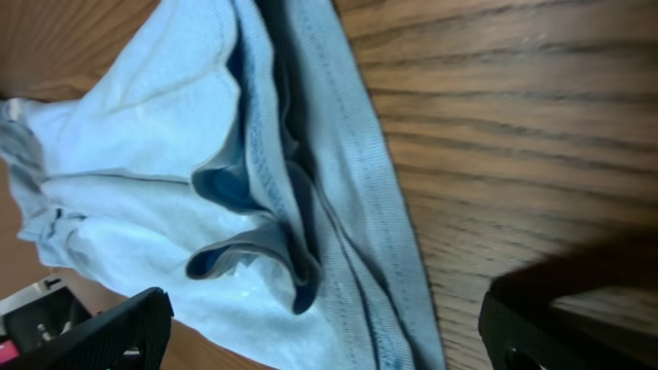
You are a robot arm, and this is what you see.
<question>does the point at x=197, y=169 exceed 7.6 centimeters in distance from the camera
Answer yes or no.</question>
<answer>yes</answer>
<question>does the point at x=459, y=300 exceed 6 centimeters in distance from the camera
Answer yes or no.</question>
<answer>yes</answer>
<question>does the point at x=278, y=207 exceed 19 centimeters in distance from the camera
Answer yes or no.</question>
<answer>no</answer>
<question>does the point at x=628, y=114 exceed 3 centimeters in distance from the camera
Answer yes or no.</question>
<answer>yes</answer>
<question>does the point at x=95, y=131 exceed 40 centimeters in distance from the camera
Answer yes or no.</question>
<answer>no</answer>
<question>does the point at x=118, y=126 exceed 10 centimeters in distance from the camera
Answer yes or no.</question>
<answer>yes</answer>
